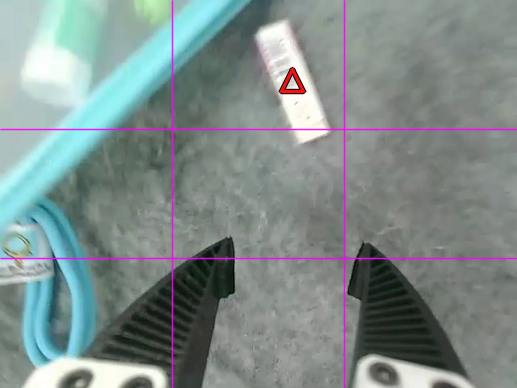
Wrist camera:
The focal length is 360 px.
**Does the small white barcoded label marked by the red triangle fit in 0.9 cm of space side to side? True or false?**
false

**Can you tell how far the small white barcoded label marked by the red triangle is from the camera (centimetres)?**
around 18.6 cm

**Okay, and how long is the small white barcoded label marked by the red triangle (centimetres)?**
around 6.2 cm

